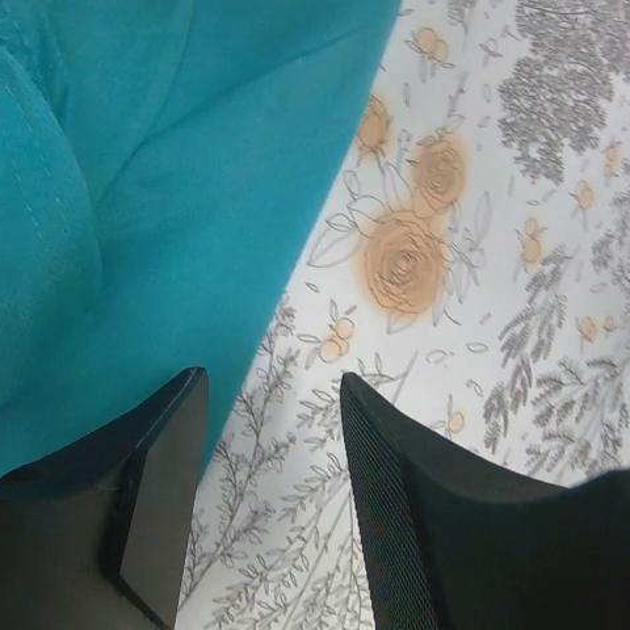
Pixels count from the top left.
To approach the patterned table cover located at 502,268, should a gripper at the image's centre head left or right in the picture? right
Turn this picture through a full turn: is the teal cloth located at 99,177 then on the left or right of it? left
